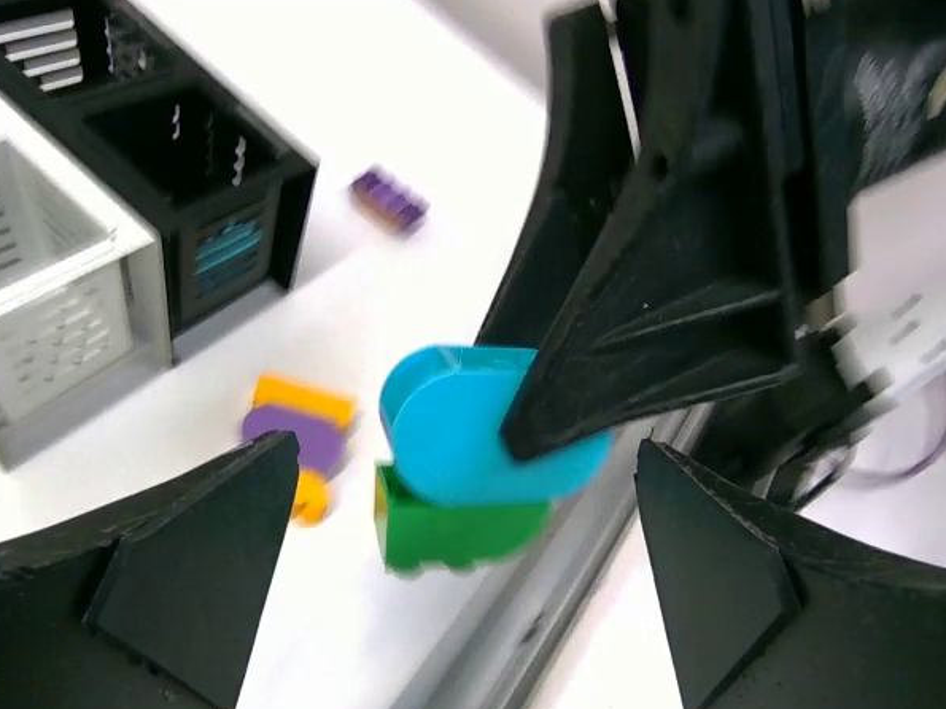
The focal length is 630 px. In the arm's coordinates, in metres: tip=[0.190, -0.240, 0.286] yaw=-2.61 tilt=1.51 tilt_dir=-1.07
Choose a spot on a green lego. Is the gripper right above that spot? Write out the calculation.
Green lego: pixel (418, 533)
Going straight down, the gripper lands at: (427, 493)
Error right in the picture: about 0.003 m
Error up in the picture: about -0.004 m
Picture right, in the arm's axes = (cos(yaw), sin(yaw)) = (cos(-2.61), sin(-2.61)) = (-0.862, -0.507)
Picture up, in the arm's axes = (-sin(yaw), cos(yaw)) = (0.507, -0.862)
Move = error right * picture right + error up * picture up = 0.003 * (-0.862, -0.507) + (-0.004) * (0.507, -0.862) = (-0.005, 0.002) m
Goal = tip + move = (0.190, -0.240) + (-0.005, 0.002) = (0.185, -0.238) m
Distance to move = sqrt((-0.005)^2 + 0.002^2) = 0.005 m
Lined up (within 0.02 m)? 0.005 < 0.02, so yes
